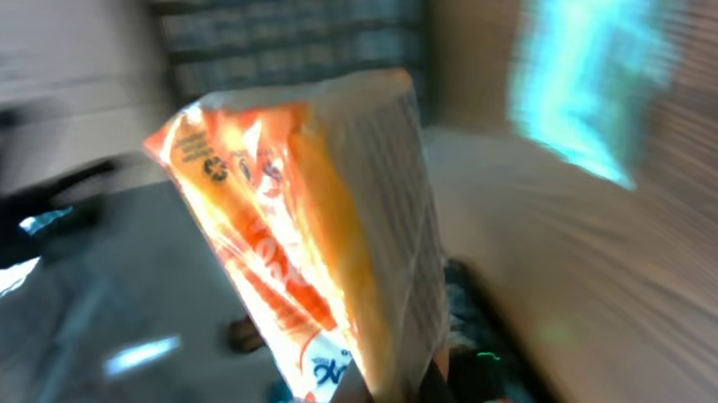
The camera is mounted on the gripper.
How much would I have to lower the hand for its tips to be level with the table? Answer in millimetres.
161

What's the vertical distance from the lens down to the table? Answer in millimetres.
172

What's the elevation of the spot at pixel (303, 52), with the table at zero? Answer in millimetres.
144

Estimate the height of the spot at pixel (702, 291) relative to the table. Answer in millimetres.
0

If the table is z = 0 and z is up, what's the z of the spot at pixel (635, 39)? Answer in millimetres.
16

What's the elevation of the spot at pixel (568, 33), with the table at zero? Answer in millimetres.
28

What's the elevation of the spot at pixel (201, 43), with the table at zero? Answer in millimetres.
225

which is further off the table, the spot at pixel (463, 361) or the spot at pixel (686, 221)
spot at pixel (463, 361)

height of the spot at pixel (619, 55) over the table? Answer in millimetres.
21

